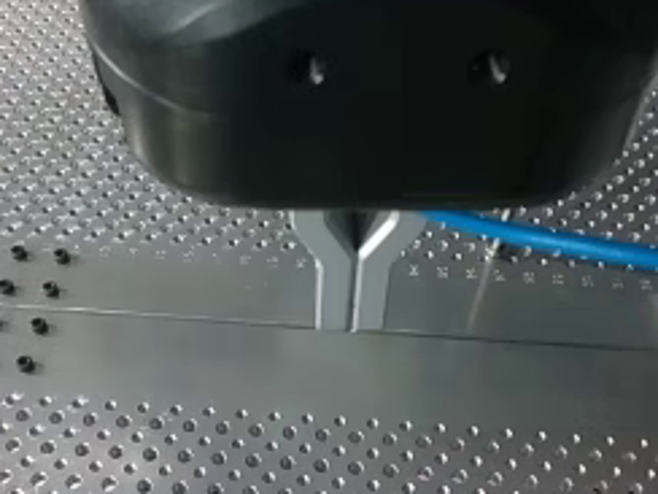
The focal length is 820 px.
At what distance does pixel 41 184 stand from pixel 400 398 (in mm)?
315

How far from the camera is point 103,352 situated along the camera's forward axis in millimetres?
516

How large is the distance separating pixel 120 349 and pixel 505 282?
0.27m

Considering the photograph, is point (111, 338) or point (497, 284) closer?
point (111, 338)

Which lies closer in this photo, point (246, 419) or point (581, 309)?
point (246, 419)

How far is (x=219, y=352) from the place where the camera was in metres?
0.52

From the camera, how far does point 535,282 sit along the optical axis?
0.58 metres

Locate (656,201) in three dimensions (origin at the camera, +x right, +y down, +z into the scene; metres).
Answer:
(0.249, -0.035, 0.638)

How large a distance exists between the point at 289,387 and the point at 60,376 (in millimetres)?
143

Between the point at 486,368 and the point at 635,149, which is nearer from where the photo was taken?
the point at 486,368

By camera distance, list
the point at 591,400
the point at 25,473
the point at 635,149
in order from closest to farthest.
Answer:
the point at 25,473 < the point at 591,400 < the point at 635,149

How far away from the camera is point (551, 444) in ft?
1.62

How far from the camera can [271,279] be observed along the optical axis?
1.854 feet

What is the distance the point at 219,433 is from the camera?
1.597ft

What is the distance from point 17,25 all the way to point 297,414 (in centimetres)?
47.5

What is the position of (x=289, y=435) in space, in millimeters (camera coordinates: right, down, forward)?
(-23, 113, 488)

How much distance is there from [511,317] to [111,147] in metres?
0.33

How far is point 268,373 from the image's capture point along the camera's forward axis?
0.51 meters

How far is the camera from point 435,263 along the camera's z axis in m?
0.58

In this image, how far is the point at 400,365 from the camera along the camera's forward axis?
0.52 metres

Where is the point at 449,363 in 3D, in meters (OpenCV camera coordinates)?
(0.077, 0.075, 0.528)

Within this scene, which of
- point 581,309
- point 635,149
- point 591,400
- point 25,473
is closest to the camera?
point 25,473

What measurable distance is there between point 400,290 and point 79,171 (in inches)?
10.36
